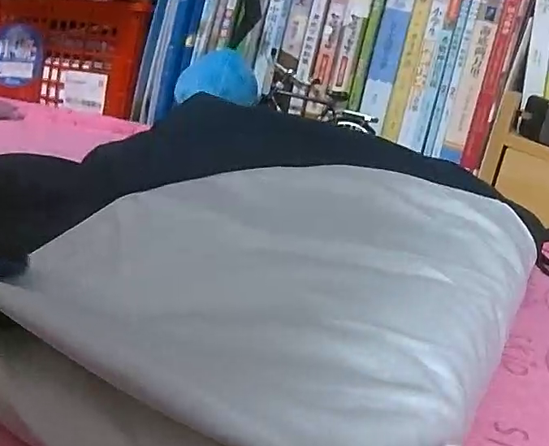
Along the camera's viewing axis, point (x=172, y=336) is 163 millimeters out.
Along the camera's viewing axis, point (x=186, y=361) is 153 millimeters out.
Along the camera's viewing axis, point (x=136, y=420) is 154 millimeters out.
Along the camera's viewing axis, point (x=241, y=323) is 172 millimeters out.
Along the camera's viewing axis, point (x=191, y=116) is 359 millimeters out.
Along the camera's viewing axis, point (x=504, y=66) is 516 millimeters out.
